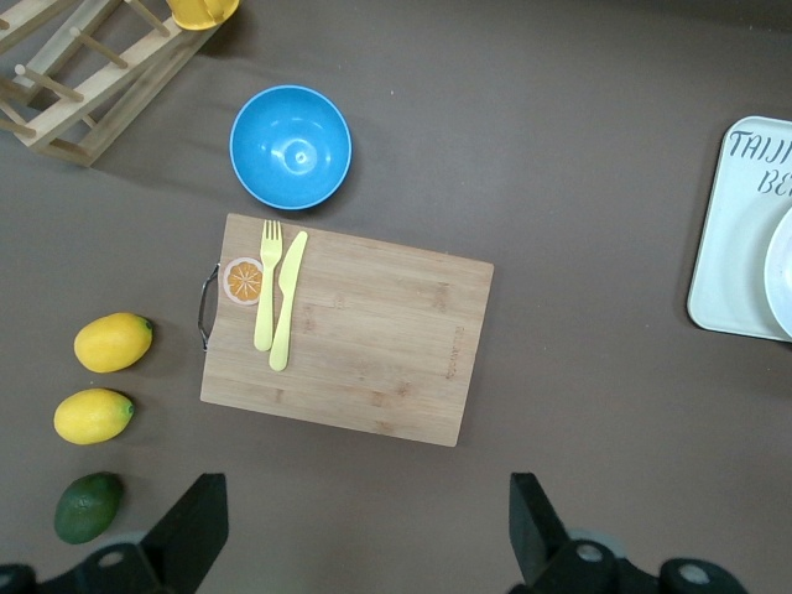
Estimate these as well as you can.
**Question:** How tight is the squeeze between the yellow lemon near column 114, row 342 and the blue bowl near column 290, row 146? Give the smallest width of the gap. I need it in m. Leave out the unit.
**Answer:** 0.199

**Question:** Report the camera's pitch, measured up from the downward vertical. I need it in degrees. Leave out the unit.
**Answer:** 5

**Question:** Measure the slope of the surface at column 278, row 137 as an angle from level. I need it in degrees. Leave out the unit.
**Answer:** 20

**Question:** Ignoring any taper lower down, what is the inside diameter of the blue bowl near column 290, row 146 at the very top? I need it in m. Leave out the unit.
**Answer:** 0.124

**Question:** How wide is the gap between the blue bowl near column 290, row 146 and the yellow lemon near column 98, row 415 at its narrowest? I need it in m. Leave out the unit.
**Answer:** 0.290

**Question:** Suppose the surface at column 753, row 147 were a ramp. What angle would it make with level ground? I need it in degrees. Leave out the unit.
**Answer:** 1

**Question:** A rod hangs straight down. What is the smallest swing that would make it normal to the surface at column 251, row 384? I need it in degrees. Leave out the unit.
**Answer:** 1

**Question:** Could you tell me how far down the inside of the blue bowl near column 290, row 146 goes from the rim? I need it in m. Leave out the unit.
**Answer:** 0.037

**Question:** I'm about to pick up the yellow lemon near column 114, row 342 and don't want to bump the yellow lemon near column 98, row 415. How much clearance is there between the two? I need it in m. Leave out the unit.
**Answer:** 0.028

